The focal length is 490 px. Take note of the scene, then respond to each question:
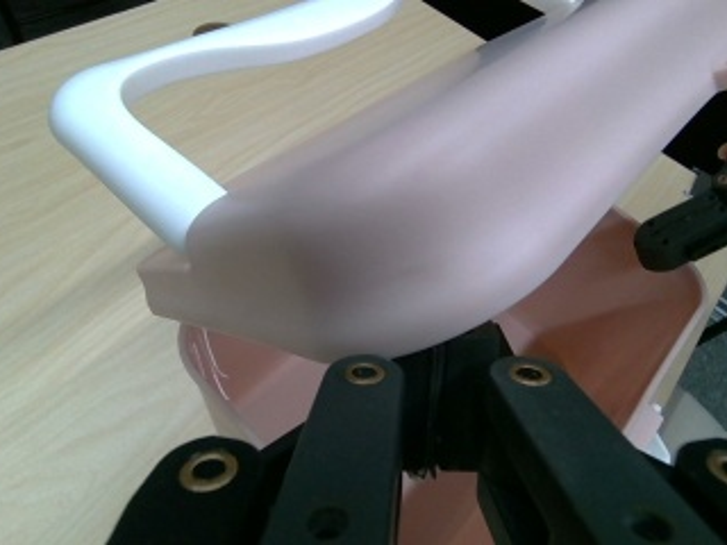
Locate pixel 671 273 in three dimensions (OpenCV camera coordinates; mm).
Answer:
(166, 1, 261)

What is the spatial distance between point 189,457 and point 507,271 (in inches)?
2.23

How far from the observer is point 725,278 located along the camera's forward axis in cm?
42.0

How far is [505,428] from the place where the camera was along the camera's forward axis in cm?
6.7

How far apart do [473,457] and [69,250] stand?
1.125 feet

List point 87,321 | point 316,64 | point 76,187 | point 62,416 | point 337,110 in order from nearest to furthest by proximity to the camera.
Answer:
point 62,416 → point 87,321 → point 76,187 → point 337,110 → point 316,64

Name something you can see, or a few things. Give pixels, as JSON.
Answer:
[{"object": "lid", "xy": [439, 191]}, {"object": "white handle", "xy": [153, 137]}]

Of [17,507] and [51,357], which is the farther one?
[51,357]

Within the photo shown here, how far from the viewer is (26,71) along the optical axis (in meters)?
0.431

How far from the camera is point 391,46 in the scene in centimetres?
53.7

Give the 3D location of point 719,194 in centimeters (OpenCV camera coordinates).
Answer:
(16.7, -3.7, 22.6)

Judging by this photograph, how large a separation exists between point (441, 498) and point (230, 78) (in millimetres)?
401

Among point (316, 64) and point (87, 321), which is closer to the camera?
point (87, 321)

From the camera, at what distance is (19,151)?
38.1 cm

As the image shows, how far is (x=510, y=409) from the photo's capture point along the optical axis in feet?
0.216

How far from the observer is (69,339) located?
30.7cm

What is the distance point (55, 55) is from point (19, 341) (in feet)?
0.942

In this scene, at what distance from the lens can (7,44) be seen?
137.4cm
